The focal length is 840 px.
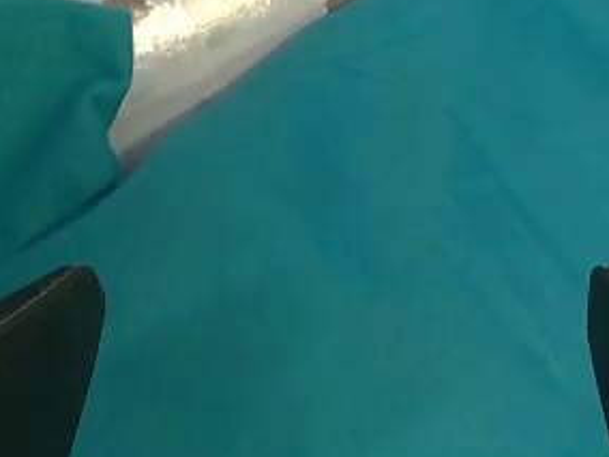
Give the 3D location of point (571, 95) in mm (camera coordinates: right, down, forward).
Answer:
(102, -50, 308)

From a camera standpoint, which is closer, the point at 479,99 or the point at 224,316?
the point at 224,316

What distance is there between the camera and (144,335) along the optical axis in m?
0.229

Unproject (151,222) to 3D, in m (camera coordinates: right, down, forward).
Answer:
(-0.041, -0.002, 0.230)

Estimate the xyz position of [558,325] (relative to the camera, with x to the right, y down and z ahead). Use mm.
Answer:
(94, 36, 307)

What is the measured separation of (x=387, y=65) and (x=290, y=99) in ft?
0.123

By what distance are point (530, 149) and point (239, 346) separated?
0.130 m

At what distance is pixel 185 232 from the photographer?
0.234 m

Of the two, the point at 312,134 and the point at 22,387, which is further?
the point at 312,134

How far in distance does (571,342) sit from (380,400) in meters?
0.087

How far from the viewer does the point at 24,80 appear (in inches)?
8.47

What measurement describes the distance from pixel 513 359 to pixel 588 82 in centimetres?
11.0

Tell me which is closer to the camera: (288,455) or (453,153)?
(288,455)

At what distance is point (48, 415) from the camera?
5.19 inches

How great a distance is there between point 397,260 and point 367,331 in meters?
0.024

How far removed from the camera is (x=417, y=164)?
273 millimetres

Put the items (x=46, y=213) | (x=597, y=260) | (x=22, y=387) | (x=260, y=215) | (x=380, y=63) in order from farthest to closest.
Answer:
(x=597, y=260) > (x=380, y=63) > (x=260, y=215) > (x=46, y=213) > (x=22, y=387)

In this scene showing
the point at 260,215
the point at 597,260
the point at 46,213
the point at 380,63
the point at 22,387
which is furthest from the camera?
the point at 597,260

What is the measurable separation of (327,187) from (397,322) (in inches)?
2.00

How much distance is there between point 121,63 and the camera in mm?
227

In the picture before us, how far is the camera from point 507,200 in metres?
0.293

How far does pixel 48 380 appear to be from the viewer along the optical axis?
0.131 meters

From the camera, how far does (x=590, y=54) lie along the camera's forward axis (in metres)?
0.313
